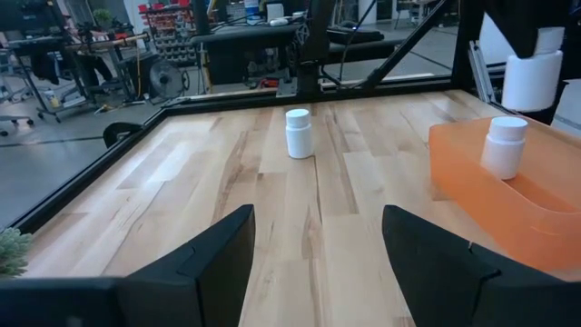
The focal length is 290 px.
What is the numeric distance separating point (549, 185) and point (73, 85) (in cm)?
399.7

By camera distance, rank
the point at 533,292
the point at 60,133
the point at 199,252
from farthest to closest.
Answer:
the point at 60,133
the point at 199,252
the point at 533,292

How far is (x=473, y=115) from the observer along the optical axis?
1.708 ft

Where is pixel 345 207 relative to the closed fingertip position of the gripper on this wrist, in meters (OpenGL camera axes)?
(0.051, -0.029, -0.236)

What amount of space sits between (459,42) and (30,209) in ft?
2.742

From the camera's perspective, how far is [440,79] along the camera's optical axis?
0.687m

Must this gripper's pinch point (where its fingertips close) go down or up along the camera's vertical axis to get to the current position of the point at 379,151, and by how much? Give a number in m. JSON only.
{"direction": "up", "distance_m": 0.042}

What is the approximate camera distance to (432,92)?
645mm

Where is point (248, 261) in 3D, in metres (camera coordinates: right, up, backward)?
(-0.014, -0.030, -0.093)

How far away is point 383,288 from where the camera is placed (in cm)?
25.6

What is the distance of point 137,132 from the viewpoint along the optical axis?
59.8cm

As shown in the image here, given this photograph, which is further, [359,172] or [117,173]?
[117,173]

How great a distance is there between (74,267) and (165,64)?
290.9 cm

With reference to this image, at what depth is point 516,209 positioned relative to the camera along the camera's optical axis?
9.63 inches

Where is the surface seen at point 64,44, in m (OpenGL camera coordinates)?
(-2.212, 1.180, -2.818)

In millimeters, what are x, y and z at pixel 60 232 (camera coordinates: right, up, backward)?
(-300, -84, -374)

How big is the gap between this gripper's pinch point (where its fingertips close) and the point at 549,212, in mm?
214

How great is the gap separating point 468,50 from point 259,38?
0.628m

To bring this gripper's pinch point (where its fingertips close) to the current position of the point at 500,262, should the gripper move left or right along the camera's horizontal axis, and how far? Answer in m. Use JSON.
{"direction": "right", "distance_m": 0.036}

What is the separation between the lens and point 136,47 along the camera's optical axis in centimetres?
290.1

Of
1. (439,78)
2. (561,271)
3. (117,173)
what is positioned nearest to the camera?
(561,271)

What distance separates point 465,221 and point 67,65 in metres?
3.786

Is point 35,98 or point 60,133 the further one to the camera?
point 35,98

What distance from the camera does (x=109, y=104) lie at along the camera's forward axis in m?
3.108

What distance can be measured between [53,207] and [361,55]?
0.825m

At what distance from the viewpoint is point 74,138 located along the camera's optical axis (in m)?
2.491

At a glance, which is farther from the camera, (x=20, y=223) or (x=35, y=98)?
(x=35, y=98)
